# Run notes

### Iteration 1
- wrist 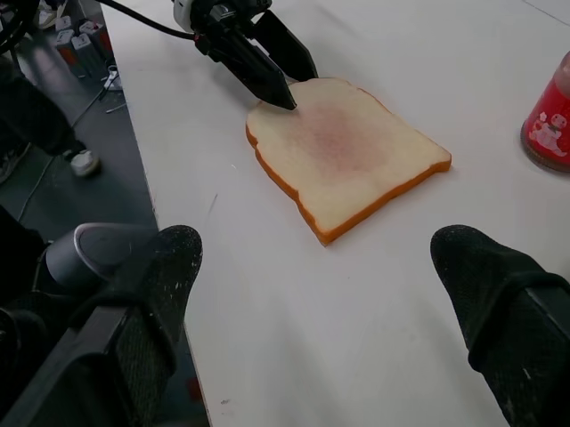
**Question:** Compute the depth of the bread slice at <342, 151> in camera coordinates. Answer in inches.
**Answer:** 9.7

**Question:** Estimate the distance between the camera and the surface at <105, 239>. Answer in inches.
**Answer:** 15.7

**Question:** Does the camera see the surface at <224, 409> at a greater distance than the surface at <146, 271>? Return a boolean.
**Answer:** true


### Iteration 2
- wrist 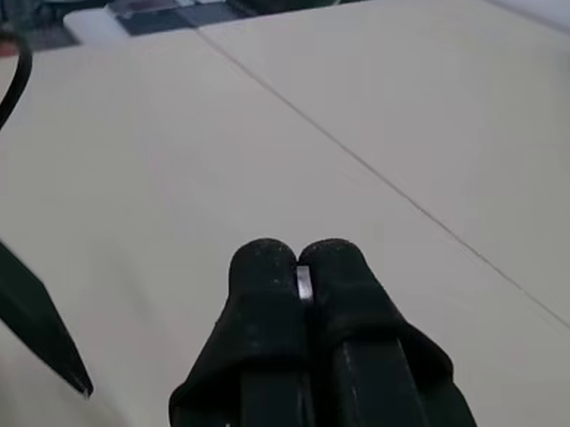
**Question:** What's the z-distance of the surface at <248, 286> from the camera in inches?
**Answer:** 3.2

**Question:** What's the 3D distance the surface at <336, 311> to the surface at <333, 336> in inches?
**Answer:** 0.2

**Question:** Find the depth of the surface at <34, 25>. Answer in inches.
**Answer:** 44.6

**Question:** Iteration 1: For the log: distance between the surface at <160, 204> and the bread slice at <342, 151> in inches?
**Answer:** 5.4

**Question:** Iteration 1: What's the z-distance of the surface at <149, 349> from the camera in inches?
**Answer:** 2.7

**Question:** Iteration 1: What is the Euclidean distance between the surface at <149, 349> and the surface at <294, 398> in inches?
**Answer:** 5.3

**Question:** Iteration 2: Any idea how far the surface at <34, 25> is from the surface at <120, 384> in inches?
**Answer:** 42.2

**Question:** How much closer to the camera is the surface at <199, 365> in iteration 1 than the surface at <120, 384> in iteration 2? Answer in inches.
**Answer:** 2.7

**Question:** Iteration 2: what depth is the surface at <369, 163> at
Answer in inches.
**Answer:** 17.0

